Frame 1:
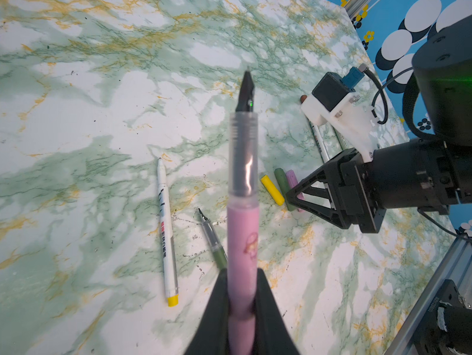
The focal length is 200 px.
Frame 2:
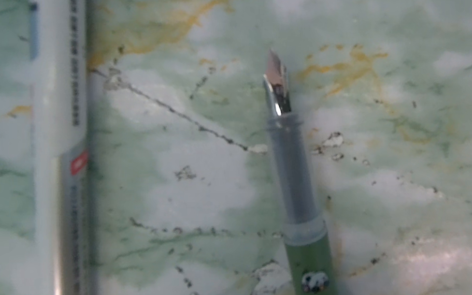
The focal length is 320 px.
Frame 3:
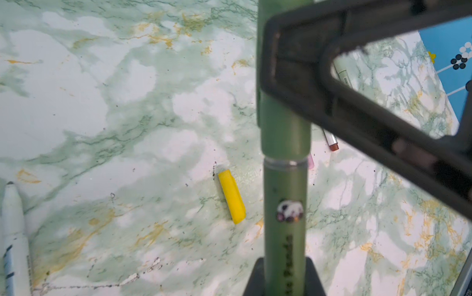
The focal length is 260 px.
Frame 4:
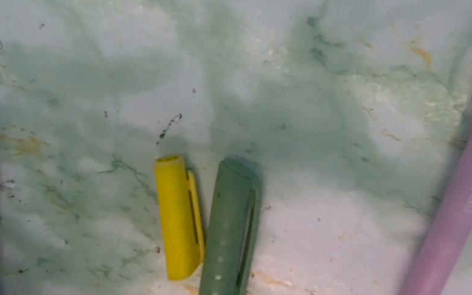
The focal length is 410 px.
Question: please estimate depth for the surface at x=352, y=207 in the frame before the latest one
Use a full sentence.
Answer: From where the picture was taken, the surface at x=352, y=207 in the frame before the latest one is about 29.3 cm away.

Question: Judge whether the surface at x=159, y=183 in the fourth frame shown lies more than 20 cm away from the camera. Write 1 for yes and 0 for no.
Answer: 0

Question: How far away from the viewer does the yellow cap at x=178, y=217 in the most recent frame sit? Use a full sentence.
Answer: Judging by eye, the yellow cap at x=178, y=217 in the most recent frame is 14.9 cm from the camera.

